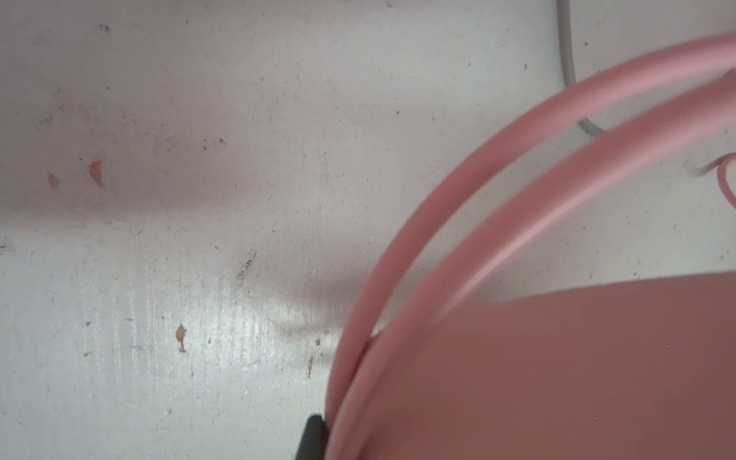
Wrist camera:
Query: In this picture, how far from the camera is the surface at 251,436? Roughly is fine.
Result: Approx. 174 millimetres.
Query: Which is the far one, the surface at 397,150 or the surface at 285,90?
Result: The surface at 397,150.
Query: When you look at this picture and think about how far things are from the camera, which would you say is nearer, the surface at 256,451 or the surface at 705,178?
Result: The surface at 256,451.
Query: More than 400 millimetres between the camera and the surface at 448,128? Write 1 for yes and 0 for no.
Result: 0
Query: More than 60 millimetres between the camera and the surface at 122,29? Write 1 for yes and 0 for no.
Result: 1
